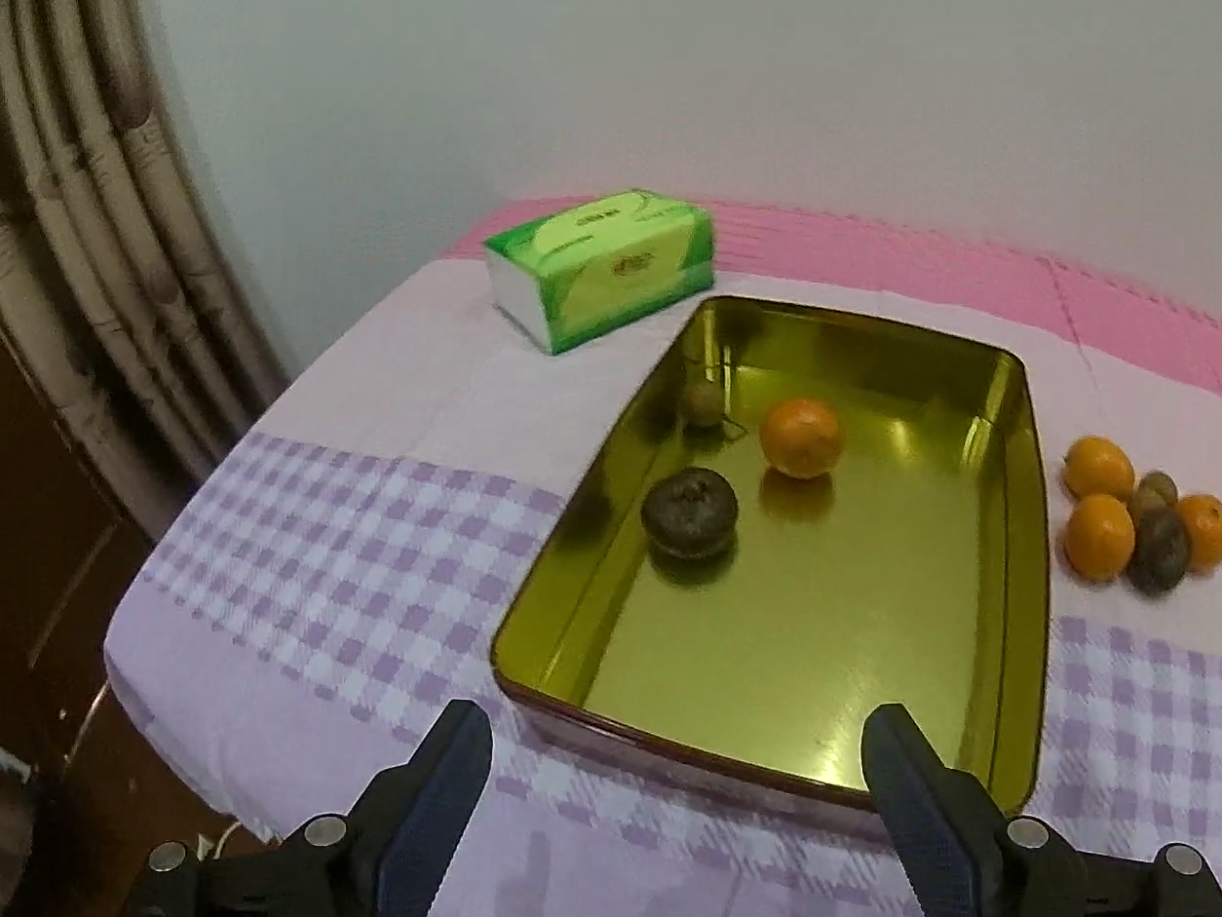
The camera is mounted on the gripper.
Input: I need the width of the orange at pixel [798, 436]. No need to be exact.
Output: approx. 37 millimetres
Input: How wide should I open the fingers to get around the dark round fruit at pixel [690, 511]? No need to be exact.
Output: approx. 39 millimetres
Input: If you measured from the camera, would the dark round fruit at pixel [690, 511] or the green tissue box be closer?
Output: the dark round fruit
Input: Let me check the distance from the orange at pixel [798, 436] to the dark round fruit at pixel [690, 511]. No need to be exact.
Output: approx. 60 millimetres
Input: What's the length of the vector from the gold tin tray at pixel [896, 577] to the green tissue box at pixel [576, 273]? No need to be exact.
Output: approx. 251 millimetres
